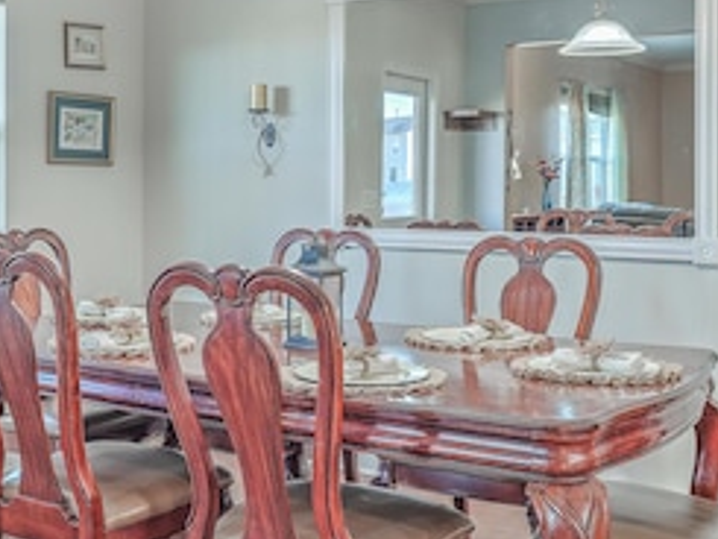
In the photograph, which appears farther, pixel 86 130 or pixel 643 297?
pixel 86 130

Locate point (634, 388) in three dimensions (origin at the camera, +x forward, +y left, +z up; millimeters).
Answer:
(2310, -600, -255)

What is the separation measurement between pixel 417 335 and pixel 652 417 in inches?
34.7

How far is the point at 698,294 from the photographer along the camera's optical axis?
373 centimetres

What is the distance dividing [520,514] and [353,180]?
153 centimetres

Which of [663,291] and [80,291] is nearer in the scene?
[663,291]

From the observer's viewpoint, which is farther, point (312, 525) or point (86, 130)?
point (86, 130)

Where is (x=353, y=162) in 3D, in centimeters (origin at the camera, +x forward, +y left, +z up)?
(445, 3, 47)

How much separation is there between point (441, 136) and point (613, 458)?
2.29 meters

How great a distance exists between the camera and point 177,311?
350 centimetres

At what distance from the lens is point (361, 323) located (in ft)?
11.0

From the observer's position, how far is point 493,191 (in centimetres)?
410

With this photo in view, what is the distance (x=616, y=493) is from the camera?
2557 mm

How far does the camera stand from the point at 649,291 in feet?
12.5

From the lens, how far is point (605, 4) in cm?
382

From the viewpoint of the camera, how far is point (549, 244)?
133 inches

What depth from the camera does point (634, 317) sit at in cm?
384

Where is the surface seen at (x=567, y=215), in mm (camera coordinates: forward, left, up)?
(3946, -786, 213)

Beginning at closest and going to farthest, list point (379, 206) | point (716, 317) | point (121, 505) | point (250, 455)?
point (250, 455)
point (121, 505)
point (716, 317)
point (379, 206)

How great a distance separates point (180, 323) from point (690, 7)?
6.91ft

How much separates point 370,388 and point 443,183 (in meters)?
2.05

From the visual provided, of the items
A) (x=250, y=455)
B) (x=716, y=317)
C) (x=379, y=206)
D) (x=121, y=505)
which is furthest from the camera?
(x=379, y=206)

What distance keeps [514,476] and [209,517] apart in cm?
69
